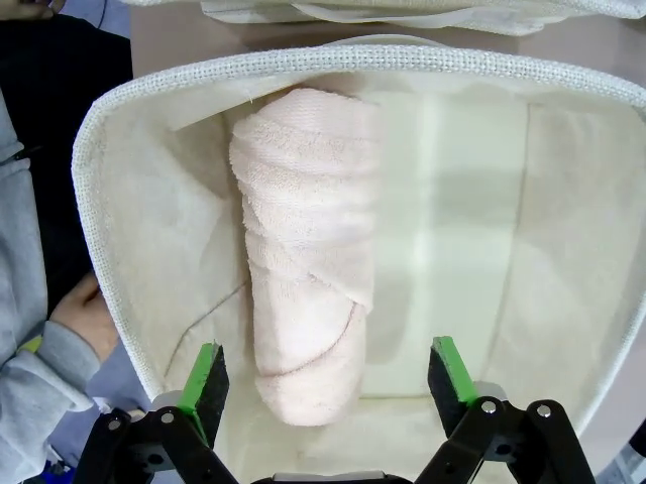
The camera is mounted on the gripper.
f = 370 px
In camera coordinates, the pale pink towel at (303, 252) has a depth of 0.181 meters.
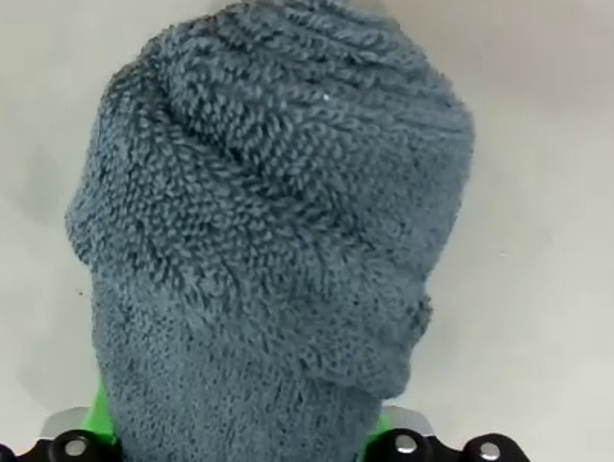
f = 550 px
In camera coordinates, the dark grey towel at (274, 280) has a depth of 0.083 meters.
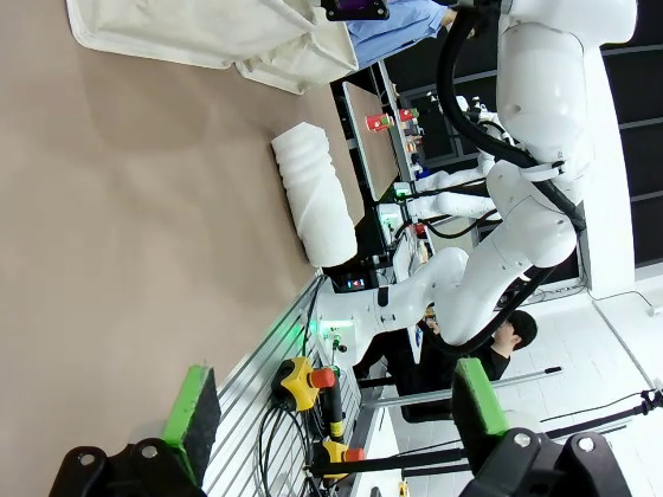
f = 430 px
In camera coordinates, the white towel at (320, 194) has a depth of 0.609 meters.
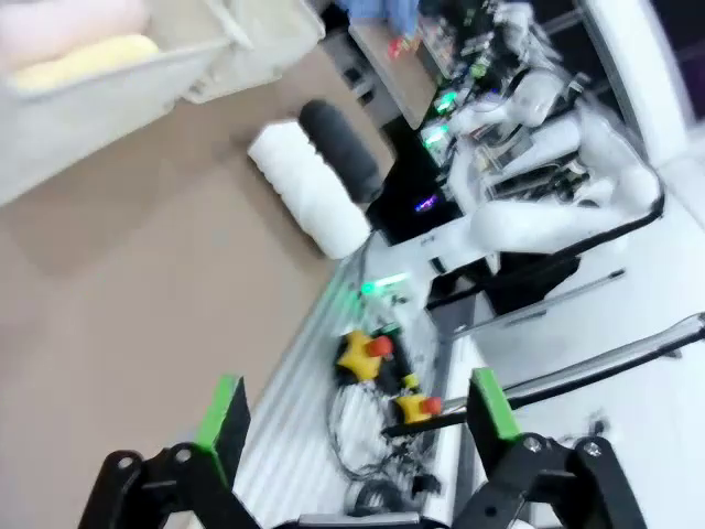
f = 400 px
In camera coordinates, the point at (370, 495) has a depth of 0.694 meters.
